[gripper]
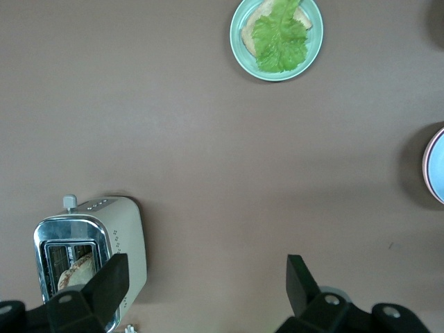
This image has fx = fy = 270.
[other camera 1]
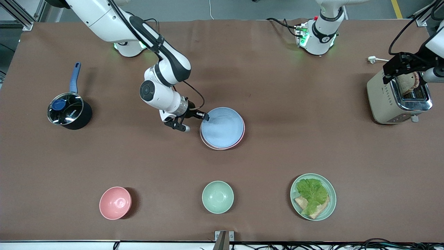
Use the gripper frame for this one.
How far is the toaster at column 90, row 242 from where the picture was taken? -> 19.6 inches.
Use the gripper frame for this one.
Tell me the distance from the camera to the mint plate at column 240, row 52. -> 23.0 inches.
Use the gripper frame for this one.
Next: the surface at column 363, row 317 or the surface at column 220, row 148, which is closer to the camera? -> The surface at column 363, row 317.
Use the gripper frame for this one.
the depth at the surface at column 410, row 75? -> 23.0 inches.
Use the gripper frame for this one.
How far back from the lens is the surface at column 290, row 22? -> 21.7 inches.
